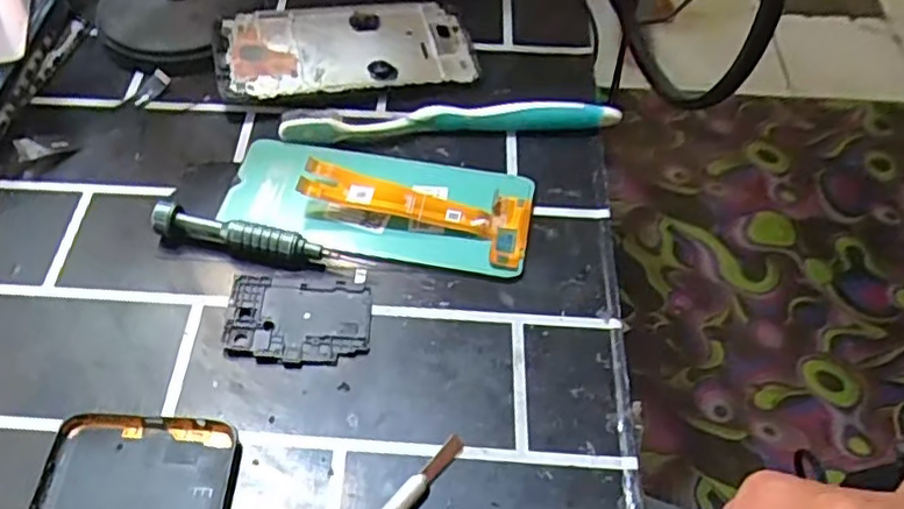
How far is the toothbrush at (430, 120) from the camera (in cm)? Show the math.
Edge pixels: (278, 129), (622, 116)
True size parallel to the image plane: about 19.4 cm
Apparent size = sqrt((622 - 278)^2 + (129 - 116)^2) = 344 px
Focal length: about 720 px
Distance = focal length * true size / apparent size = 720 * 19.4 / 344 = 40.6 cm
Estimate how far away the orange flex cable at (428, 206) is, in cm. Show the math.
Edge pixels: (296, 188), (529, 233)
True size parallel to the image plane: about 12.1 cm
Apparent size = sqrt((529 - 296)^2 + (233 - 188)^2) = 237 px
Distance = focal length * true size / apparent size = 720 * 12.1 / 237 = 36.8 cm
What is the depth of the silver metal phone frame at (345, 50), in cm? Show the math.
Edge pixels: (214, 61), (470, 39)
True size parallel to the image plane: about 15.3 cm
Apparent size = sqrt((470 - 214)^2 + (61 - 39)^2) = 257 px
Distance = focal length * true size / apparent size = 720 * 15.3 / 257 = 42.9 cm
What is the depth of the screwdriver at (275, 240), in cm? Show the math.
Edge pixels: (151, 214), (364, 269)
True size parallel to the image plane: about 10.7 cm
Apparent size = sqrt((364 - 151)^2 + (269 - 214)^2) = 220 px
Distance = focal length * true size / apparent size = 720 * 10.7 / 220 = 35.0 cm
